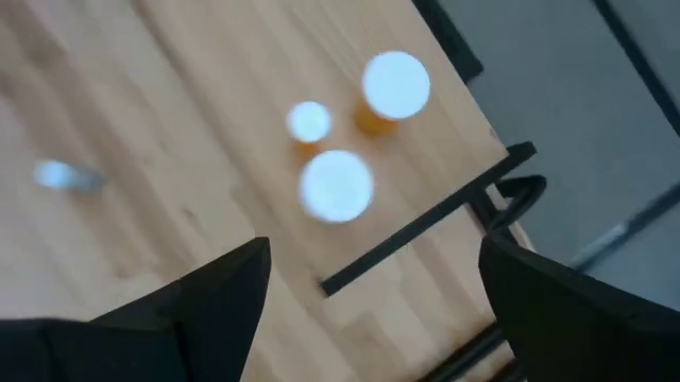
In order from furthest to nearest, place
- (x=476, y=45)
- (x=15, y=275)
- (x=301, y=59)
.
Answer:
(x=476, y=45) → (x=15, y=275) → (x=301, y=59)

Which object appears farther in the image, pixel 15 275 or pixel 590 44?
pixel 590 44

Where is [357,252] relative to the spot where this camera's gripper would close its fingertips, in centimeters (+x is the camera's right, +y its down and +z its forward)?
(0.0, 3.0, 17.0)

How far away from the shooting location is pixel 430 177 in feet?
0.956

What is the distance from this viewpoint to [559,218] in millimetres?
1329

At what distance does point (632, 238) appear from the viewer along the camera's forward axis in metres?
1.370

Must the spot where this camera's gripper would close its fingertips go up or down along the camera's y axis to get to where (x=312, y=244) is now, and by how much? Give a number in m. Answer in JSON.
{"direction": "down", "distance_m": 0.023}

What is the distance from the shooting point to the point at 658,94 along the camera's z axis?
1434mm

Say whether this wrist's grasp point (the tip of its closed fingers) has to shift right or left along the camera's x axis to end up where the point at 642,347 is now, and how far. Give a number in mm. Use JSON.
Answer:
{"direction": "right", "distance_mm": 37}

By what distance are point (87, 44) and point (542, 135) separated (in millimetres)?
1442

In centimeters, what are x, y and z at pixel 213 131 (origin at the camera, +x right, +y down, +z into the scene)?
(-15.9, -7.5, 41.3)

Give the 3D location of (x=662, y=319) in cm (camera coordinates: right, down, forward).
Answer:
(5.5, 2.2, 5.9)

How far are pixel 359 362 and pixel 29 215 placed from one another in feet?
1.357

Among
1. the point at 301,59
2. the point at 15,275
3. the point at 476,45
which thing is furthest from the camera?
the point at 476,45

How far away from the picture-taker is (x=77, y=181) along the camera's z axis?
0.354 m

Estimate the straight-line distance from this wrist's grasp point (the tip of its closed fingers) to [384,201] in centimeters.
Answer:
17.7

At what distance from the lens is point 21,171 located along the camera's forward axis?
38.1 centimetres

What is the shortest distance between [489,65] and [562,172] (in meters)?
0.513

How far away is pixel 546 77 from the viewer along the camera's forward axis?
1.375 metres

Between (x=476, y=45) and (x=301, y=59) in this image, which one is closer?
(x=301, y=59)

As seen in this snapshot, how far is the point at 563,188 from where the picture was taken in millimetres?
1343

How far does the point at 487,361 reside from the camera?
1.400 ft

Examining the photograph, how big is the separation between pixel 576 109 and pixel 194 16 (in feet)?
4.869

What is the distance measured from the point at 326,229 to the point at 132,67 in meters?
0.323

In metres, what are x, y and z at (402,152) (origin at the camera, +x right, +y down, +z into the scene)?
(0.048, -0.034, 0.289)

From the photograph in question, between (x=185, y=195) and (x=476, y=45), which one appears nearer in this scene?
(x=185, y=195)

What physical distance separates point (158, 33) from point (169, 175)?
17.3 cm
